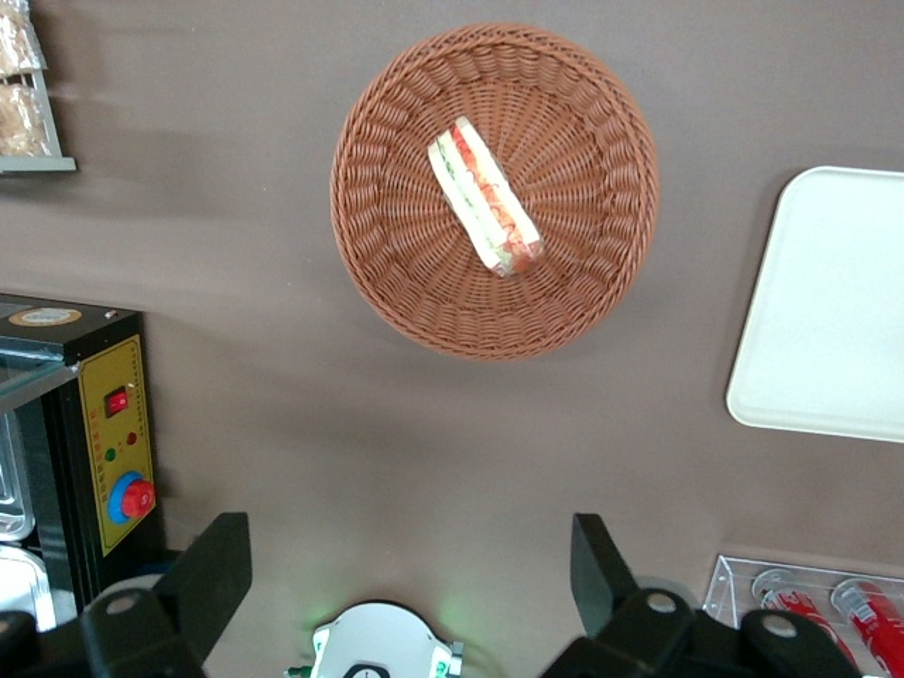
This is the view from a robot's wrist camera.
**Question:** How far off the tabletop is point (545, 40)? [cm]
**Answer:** 5.2 cm

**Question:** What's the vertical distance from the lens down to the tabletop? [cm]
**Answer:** 56.0 cm

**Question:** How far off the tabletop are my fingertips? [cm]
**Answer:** 42.5 cm

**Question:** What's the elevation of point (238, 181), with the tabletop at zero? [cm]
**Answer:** 0.0 cm

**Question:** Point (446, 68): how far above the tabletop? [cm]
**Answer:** 3.1 cm

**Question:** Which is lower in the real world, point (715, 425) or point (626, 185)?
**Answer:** point (715, 425)

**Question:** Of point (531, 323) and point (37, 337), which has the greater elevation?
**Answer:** point (37, 337)

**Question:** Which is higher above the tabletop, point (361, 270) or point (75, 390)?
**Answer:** point (75, 390)

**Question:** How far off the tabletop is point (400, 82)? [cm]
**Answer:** 4.4 cm

